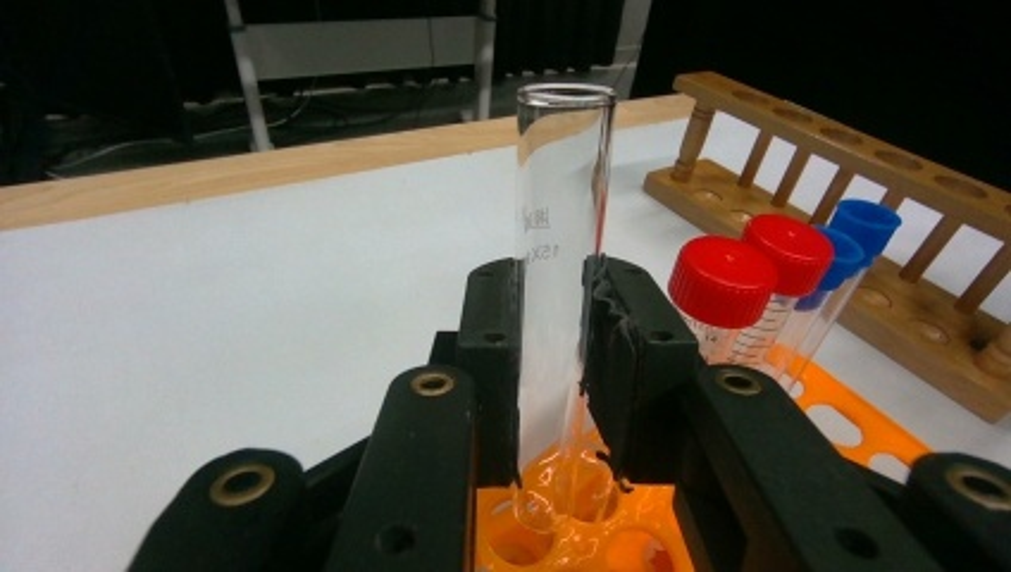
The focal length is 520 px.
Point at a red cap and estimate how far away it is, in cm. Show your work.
Position in the image: (721, 284)
Endpoints: (675, 264), (769, 299)
Apparent size = √((769 − 675)² + (299 − 264)²) = 100 px
Actual size ≈ 2.0 cm
Depth = focal length × actual size / apparent size = 520 × 2.0 / 100 = 10.4 cm
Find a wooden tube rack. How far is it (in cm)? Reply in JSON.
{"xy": [921, 322], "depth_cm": 27.3}
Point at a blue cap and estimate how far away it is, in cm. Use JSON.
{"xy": [864, 220], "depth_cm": 14.2}
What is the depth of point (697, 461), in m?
0.070
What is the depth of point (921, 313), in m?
0.277
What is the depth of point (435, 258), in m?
0.302
